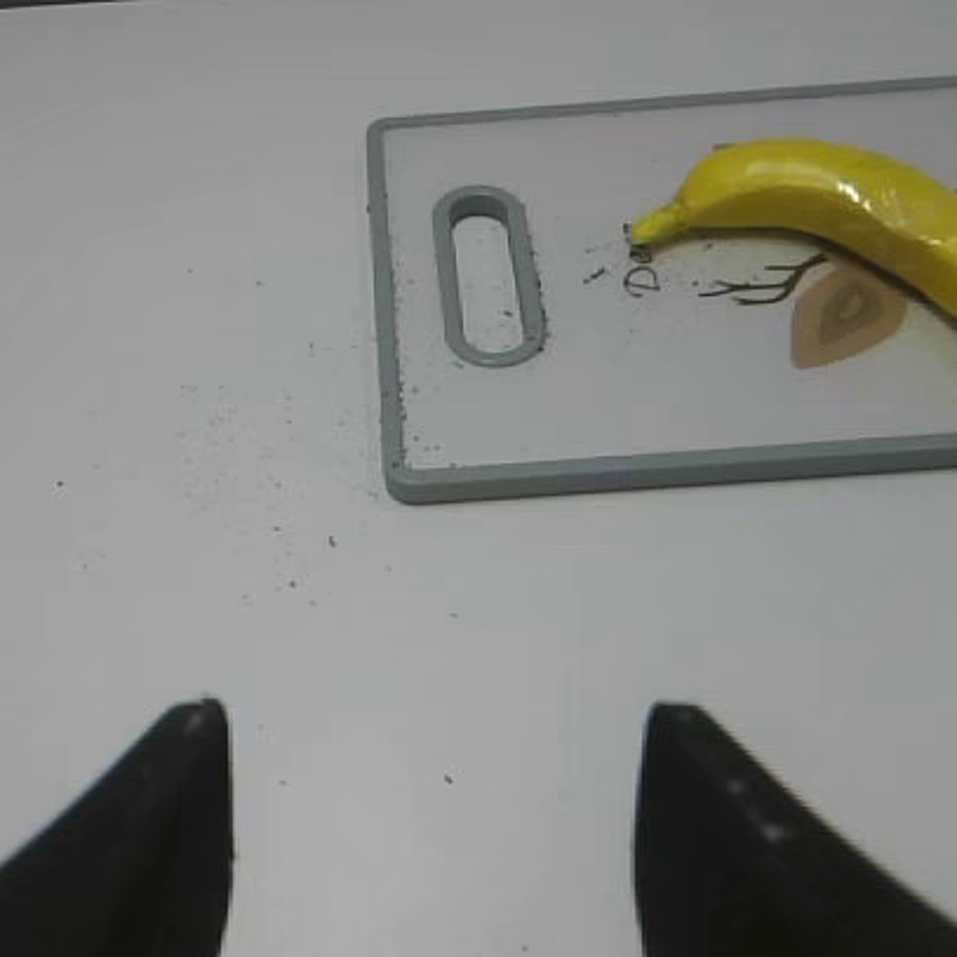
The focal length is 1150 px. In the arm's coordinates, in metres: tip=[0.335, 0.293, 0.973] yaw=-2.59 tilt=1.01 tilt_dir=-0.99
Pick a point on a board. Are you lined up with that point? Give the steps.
Board: pixel (596, 459)
Going straight down, the gripper lands: below the picture
Gap right in the picture ≈ 0.051 m
Gap up in the picture ≈ 0.215 m
Picture right, in the arm's axes = (cos(yaw), sin(yaw)) = (cos(-2.59), sin(-2.59)) = (-0.852, -0.524)
Picture up, in the arm's axes = (-sin(yaw), cos(yaw)) = (0.524, -0.852)
Move = gap right × picture right + gap up × picture up = 0.051 × (-0.852, -0.524) + 0.215 × (0.524, -0.852) = (0.069, -0.210) m
New position = tip + move = (0.335, 0.293) + (0.069, -0.210) = (0.404, 0.083) m
Distance to move = √(0.069² + (-0.210)²) = 0.221 m
Lined up (within 0.02 m)? 0.221 ≥ 0.02, so no
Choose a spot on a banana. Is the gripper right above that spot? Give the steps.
Banana: pixel (901, 238)
Going straight down, the gripper lands: below the picture
Gap right in the picture ≈ 0.171 m
Gap up in the picture ≈ 0.294 m
Picture right, in the arm's axes = (cos(yaw), sin(yaw)) = (cos(-2.59), sin(-2.59)) = (-0.852, -0.524)
Picture up, in the arm's axes = (-sin(yaw), cos(yaw)) = (0.524, -0.852)
Move = gap right × picture right + gap up × picture up = 0.171 × (-0.852, -0.524) + 0.294 × (0.524, -0.852) = (0.008, -0.340) m
New position = tip + move = (0.335, 0.293) + (0.008, -0.340) = (0.343, -0.047) m
Distance to move = √(0.008² + (-0.340)²) = 0.340 m
Lined up (within 0.02 m)? 0.340 ≥ 0.02, so no
